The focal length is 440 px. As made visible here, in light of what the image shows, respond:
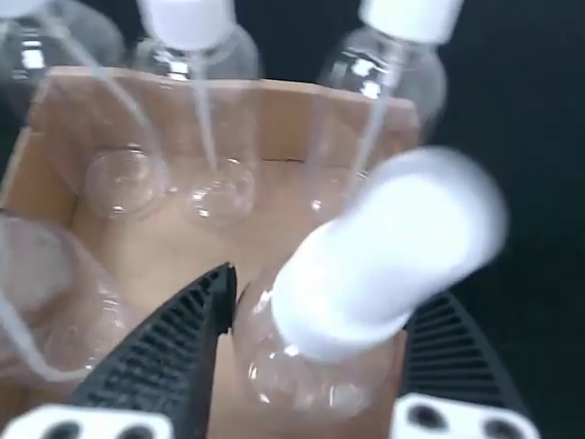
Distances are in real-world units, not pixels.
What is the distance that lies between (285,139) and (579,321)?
0.157m

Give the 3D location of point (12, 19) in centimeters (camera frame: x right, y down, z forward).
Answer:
(-7.2, -5.1, 11.3)

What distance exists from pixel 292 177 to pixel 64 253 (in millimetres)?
128

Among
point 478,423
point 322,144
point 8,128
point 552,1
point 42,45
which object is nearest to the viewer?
point 478,423

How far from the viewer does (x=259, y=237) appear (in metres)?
0.204

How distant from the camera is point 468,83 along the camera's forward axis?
0.255 metres

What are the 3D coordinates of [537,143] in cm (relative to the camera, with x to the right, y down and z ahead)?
(13.2, -4.1, 24.1)

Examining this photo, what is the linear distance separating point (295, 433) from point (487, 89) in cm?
20.9

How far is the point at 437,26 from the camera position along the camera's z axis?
0.111m

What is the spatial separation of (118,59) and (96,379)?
0.095m

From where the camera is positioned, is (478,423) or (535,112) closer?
(478,423)

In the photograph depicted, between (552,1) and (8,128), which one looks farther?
(552,1)

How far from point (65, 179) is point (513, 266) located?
0.655 feet

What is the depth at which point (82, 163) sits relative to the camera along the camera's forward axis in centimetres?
16.7

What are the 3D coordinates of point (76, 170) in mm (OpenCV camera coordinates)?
(-83, -19, 169)

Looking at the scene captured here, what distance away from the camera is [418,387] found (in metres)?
0.087

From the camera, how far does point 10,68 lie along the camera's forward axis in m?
0.124

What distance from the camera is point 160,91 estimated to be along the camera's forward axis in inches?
5.37

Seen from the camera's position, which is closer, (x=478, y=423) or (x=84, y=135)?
(x=478, y=423)

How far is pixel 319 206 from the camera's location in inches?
7.90

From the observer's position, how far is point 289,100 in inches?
7.37

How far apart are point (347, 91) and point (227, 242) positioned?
96mm

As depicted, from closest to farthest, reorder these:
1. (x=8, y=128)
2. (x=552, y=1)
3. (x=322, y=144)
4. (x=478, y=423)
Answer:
(x=478, y=423)
(x=322, y=144)
(x=8, y=128)
(x=552, y=1)
